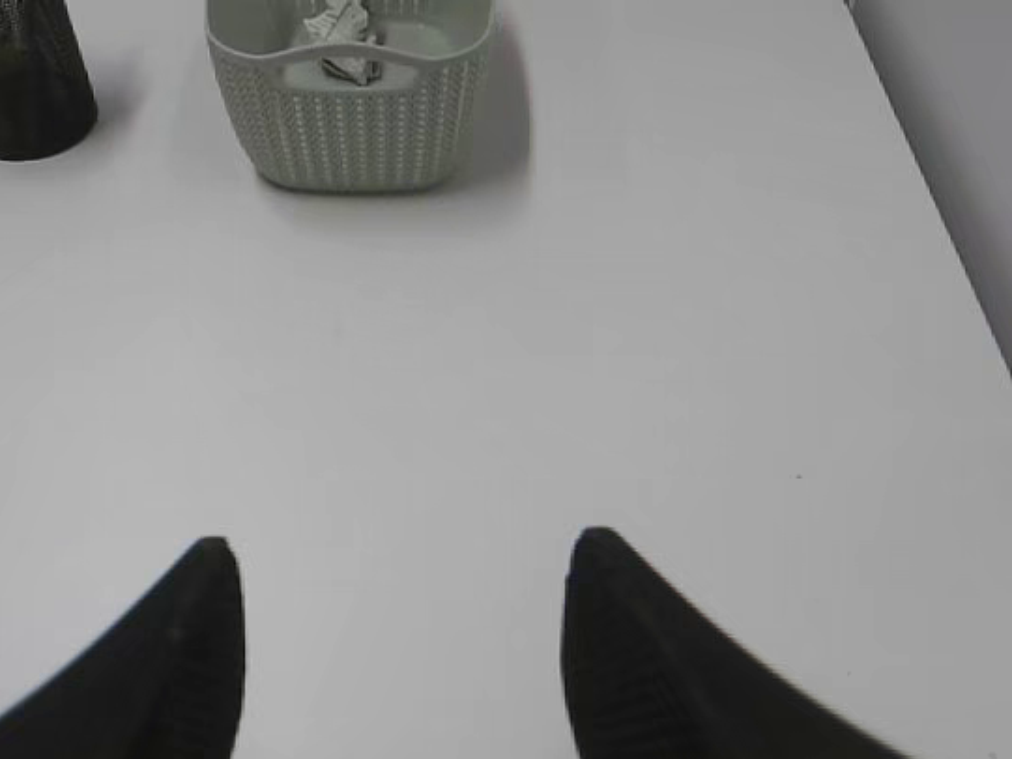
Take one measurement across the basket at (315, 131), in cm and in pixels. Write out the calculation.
Actual size ≈ 12.8 cm
Edges: (223, 96), (476, 96)
Size in the image = 476 - 223 = 253 px
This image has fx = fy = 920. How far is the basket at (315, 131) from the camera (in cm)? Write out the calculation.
Distance = focal length * actual size / size in the image = 920 * 12.8 / 253 = 46.5 cm
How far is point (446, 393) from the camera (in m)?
0.426
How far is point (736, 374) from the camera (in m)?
0.433
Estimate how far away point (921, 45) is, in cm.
56.5
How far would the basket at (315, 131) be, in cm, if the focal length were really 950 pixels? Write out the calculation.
Distance = focal length * actual size / size in the image = 950 * 12.8 / 253 = 48.1 cm
